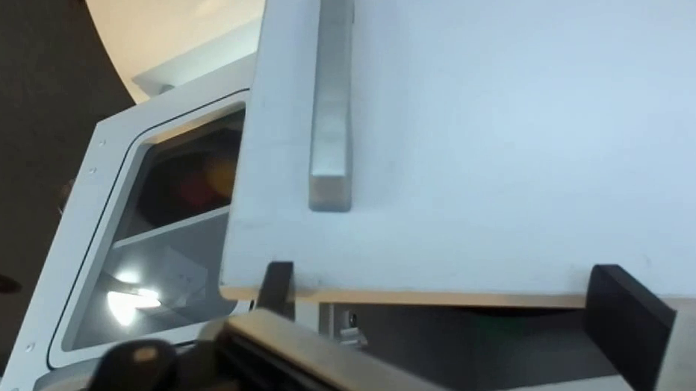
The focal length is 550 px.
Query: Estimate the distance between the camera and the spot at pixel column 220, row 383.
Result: Somewhere near 4.0 inches.
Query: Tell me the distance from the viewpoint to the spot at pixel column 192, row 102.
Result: The camera is 17.9 inches from the spot at pixel column 192, row 102.
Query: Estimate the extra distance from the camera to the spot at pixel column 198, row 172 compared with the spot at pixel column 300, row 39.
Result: 9.9 inches farther.
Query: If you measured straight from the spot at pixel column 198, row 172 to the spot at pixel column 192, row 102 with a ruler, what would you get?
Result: Roughly 2.5 inches.
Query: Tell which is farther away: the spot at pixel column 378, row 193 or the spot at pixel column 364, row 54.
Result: The spot at pixel column 364, row 54 sits farther back.
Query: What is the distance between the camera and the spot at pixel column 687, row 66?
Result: Around 8.9 inches.
